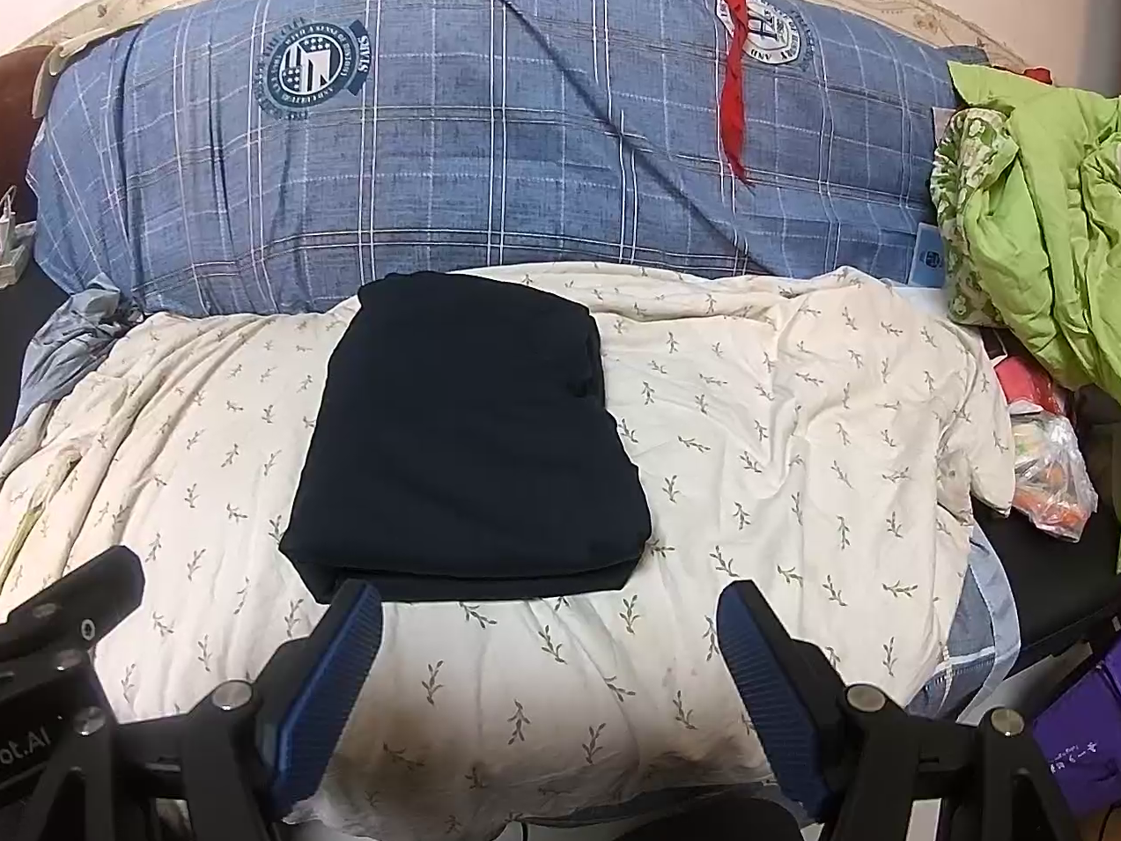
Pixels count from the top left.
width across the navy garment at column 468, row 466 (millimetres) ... 215
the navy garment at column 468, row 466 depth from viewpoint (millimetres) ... 345
